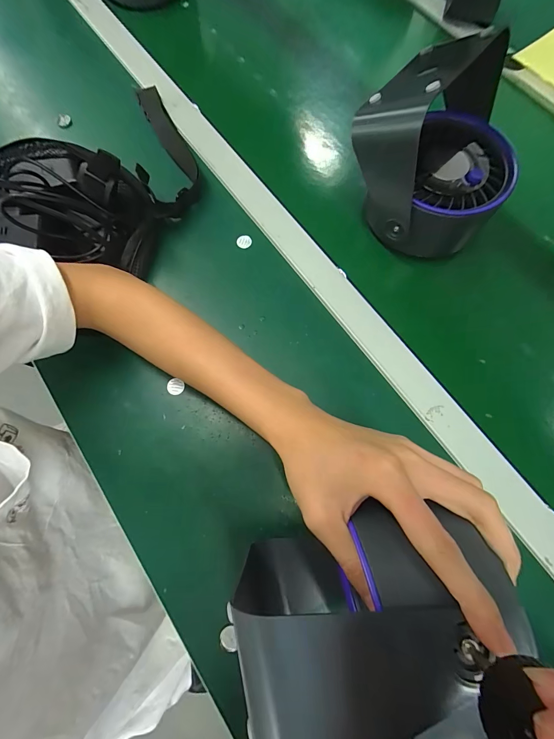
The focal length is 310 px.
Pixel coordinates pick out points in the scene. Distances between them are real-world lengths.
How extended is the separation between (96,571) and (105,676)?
0.103 metres

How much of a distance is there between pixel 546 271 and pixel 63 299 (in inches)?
20.01

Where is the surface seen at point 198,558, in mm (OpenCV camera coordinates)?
(-72, 173, 286)

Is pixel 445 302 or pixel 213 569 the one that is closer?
pixel 213 569

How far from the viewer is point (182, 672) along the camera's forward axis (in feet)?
1.274

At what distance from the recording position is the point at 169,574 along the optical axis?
282mm

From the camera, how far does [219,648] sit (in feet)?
0.872

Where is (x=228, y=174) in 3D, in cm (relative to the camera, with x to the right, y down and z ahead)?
(-6.3, -25.3, 40.8)

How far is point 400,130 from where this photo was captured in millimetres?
273

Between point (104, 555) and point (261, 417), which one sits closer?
point (261, 417)

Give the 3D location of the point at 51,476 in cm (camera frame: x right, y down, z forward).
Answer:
(-22.7, 10.8, 31.6)

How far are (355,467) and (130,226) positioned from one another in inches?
13.24

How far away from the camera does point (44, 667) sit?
9.95 inches

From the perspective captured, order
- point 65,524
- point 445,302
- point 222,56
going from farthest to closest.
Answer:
1. point 222,56
2. point 445,302
3. point 65,524

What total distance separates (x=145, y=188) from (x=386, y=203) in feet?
0.918

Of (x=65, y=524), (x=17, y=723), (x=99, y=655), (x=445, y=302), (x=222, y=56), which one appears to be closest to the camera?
(x=17, y=723)

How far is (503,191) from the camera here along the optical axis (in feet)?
1.011

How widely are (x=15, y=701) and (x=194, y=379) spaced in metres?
0.259

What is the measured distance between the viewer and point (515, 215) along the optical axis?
38.1 centimetres

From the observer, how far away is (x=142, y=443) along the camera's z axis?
0.316 m

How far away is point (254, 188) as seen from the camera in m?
0.403

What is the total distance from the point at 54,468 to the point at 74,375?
0.096m

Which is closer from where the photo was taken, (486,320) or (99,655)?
(99,655)
